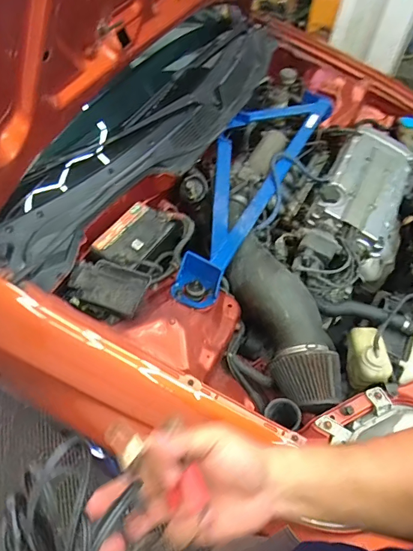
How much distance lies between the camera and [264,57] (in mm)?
1543

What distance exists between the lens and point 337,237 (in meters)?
1.156

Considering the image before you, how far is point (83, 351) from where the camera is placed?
1.018 m

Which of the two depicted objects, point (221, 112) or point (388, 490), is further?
point (221, 112)

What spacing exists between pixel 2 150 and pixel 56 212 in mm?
251

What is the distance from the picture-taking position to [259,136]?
141.8 cm

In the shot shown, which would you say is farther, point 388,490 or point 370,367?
point 370,367

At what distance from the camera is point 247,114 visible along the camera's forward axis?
135.1 cm

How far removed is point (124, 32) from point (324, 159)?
0.736 metres

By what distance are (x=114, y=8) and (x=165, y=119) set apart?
0.323m

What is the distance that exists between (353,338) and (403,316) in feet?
0.564

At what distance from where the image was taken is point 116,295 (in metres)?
0.955

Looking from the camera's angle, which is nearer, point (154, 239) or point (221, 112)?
point (154, 239)

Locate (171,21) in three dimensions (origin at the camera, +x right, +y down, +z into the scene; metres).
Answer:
(-0.093, -0.673, 1.097)

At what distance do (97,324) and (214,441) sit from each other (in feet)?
2.017

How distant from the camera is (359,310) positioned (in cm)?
113.0

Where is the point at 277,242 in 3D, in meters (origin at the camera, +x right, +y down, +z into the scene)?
(0.207, -0.095, 1.202)

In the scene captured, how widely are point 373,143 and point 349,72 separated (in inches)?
17.00

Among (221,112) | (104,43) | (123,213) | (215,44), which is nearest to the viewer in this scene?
(104,43)

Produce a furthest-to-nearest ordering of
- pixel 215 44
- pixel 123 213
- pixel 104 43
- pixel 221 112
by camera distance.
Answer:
pixel 215 44
pixel 221 112
pixel 123 213
pixel 104 43

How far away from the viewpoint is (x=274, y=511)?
0.361 m

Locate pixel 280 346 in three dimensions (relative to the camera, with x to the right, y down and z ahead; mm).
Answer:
(187, 178, 1041)

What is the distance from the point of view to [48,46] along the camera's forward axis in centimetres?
71.7
